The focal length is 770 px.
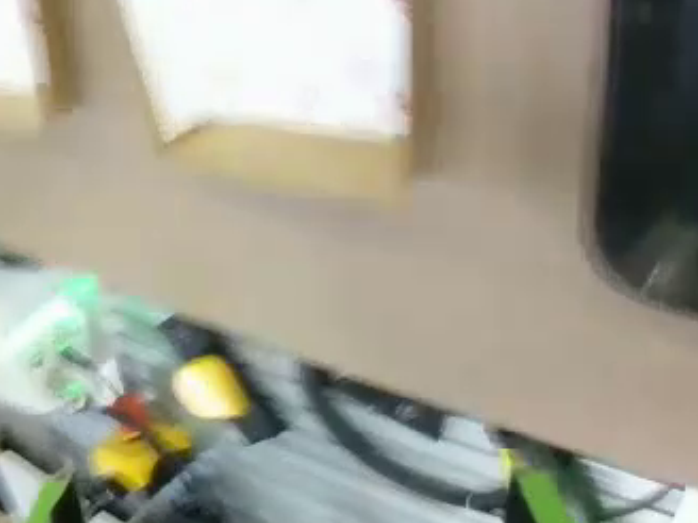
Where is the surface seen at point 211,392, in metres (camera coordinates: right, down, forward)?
(-0.125, 0.120, 0.689)

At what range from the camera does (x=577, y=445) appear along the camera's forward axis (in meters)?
0.34

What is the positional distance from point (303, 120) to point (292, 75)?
2.0cm

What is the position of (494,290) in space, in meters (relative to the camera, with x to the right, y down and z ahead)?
(0.062, 0.012, 0.321)

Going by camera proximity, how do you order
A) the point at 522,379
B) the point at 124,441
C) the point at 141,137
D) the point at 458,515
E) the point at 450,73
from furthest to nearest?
the point at 124,441, the point at 458,515, the point at 141,137, the point at 522,379, the point at 450,73

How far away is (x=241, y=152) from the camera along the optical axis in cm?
34.7

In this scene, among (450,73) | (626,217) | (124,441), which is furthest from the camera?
(124,441)

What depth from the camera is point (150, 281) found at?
17.75 inches

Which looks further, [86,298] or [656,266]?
[86,298]

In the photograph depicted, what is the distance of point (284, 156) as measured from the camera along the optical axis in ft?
1.10

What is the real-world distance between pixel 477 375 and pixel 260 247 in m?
0.12

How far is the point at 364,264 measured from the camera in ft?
1.16

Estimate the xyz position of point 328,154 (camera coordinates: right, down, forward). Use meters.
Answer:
(-0.008, -0.046, 0.327)

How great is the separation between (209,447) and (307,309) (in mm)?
462

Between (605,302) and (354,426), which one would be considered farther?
(354,426)

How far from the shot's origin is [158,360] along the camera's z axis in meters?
0.75

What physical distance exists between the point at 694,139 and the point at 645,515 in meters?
0.36

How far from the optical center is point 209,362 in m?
0.69

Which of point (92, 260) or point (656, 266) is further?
point (92, 260)

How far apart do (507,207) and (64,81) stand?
10.00 inches

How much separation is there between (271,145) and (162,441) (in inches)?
22.00

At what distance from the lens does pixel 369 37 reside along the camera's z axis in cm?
29.2

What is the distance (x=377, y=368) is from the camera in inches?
15.08
